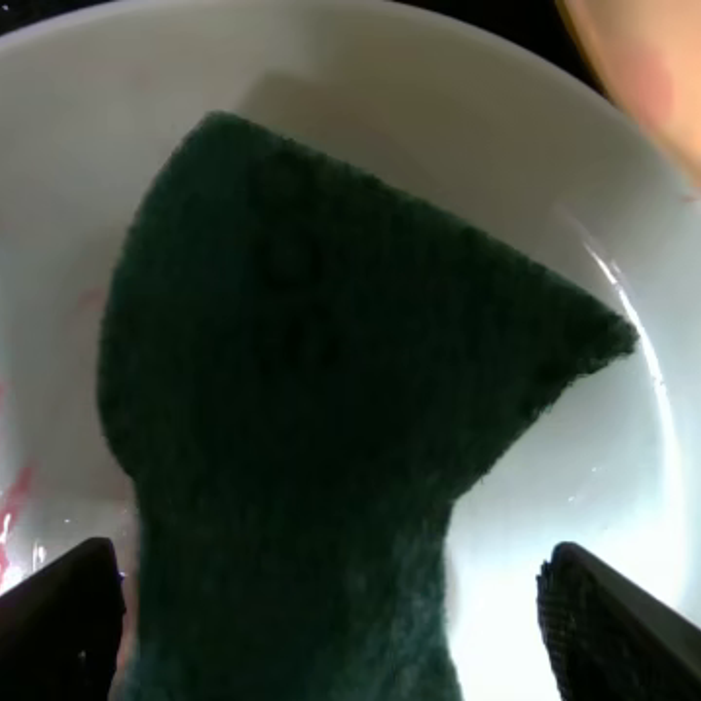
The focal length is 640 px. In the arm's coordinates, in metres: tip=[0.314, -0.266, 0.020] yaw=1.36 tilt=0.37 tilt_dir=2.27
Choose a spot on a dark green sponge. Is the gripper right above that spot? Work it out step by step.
Dark green sponge: pixel (328, 370)
Where the gripper would land: (325, 575)
Gap right in the picture ≈ -0.002 m
Gap up in the picture ≈ 0.032 m
Picture right, in the arm's axes = (cos(yaw), sin(yaw)) = (cos(1.36), sin(1.36)) = (0.209, 0.978)
Picture up, in the arm's axes = (-sin(yaw), cos(yaw)) = (-0.978, 0.209)
Move = gap right × picture right + gap up × picture up = -0.002 × (0.209, 0.978) + 0.032 × (-0.978, 0.209) = (-0.032, 0.005) m
Target = tip + move = (0.314, -0.266) + (-0.032, 0.005) = (0.282, -0.261) m
Length of the move = √((-0.032)² + 0.005²) = 0.032 m
Lined up (within 0.02 m)? 0.032 ≥ 0.02, so no
